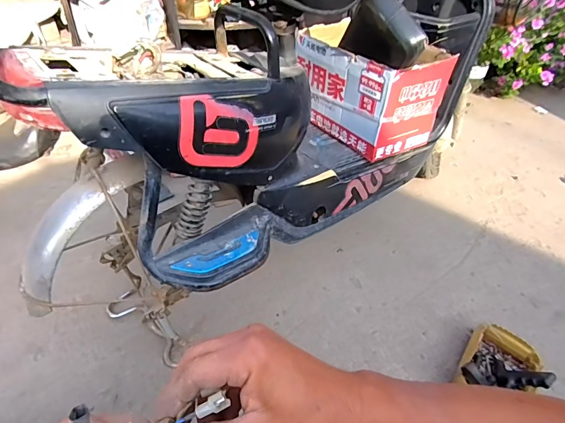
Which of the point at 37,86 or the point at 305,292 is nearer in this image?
the point at 37,86

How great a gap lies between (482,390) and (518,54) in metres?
1.686

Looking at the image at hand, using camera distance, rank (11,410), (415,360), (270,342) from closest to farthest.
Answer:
(270,342)
(11,410)
(415,360)

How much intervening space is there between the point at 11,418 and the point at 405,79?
979 mm

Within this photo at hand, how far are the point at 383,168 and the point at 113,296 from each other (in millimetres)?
710

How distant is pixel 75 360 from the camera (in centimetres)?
76.9

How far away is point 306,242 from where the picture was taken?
1046 mm

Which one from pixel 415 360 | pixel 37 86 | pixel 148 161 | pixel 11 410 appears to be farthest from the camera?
pixel 415 360

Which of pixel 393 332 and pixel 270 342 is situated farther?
pixel 393 332

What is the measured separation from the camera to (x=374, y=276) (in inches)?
40.17

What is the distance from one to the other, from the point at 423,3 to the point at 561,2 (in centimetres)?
95.4

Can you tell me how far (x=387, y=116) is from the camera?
77.7cm

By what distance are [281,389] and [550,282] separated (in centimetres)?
103.1

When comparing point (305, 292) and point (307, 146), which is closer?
point (307, 146)

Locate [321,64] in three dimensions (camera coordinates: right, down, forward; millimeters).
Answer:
(88, -328, 847)

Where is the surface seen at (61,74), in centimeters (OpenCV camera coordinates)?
(-24.7, -15.4, 41.6)

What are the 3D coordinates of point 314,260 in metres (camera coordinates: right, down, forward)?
(0.087, 0.135, 1.022)

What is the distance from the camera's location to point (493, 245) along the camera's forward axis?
43.47 inches

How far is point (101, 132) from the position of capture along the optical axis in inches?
16.86

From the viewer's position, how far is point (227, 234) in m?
0.632

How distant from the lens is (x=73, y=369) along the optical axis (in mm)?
755

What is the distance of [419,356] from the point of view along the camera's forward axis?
839 mm

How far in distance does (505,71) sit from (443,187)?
0.752 m
